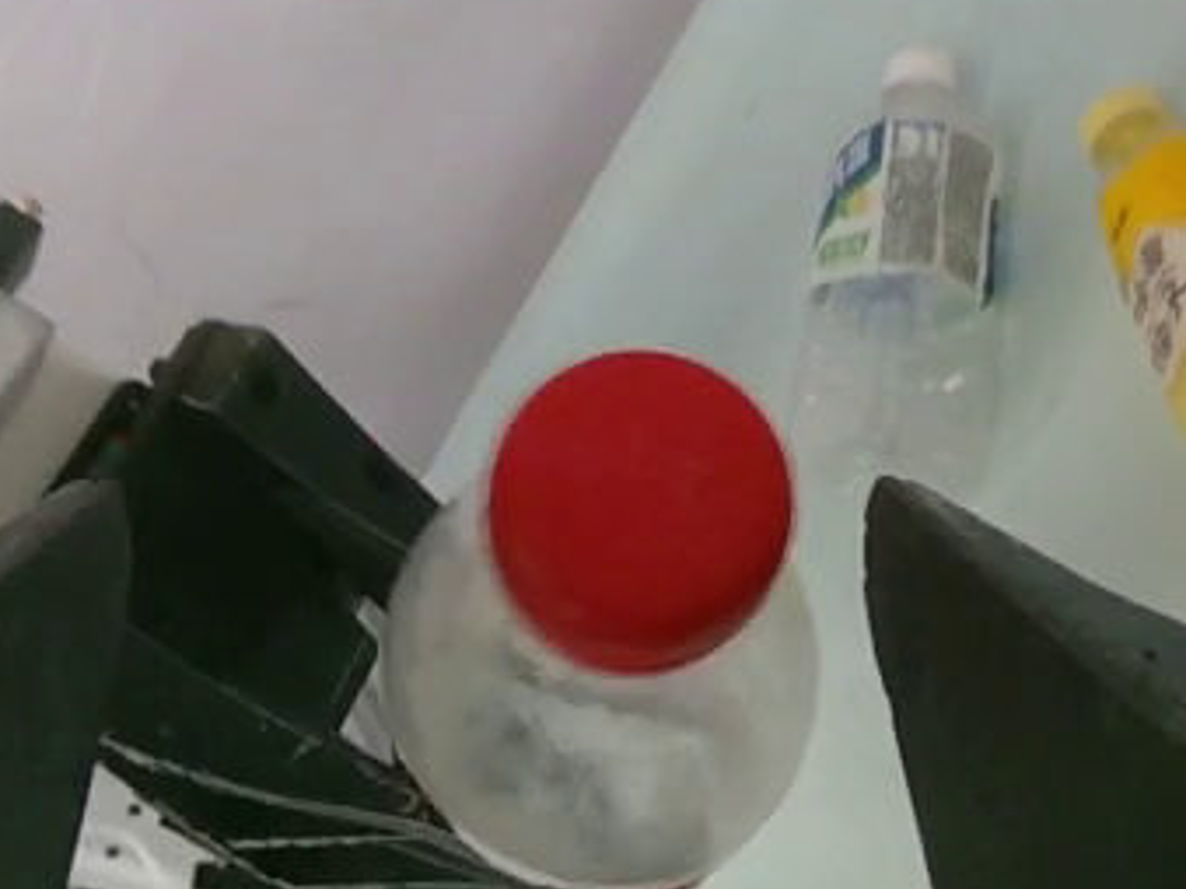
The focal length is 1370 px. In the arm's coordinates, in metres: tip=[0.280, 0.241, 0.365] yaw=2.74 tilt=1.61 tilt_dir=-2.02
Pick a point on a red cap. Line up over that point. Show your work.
Red cap: pixel (641, 488)
Spot straight below the gripper: (540, 525)
Gap right in the image ≈ 0.010 m
Gap up in the image ≈ 0.003 m
Image right, in the arm's axes = (cos(yaw), sin(yaw)) = (cos(2.74), sin(2.74)) = (-0.920, 0.391)
Image up, in the arm's axes = (-sin(yaw), cos(yaw)) = (-0.391, -0.920)
Move = gap right · image right + gap up · image up = 0.010 · (-0.920, 0.391) + 0.003 · (-0.391, -0.920) = (-0.010, 0.001) m
New position = tip + move = (0.280, 0.241) + (-0.010, 0.001) = (0.270, 0.242) m
Distance to move = √((-0.010)² + 0.001²) = 0.010 m
Lined up to begin with (within 0.02 m)? 0.010 < 0.02, so yes
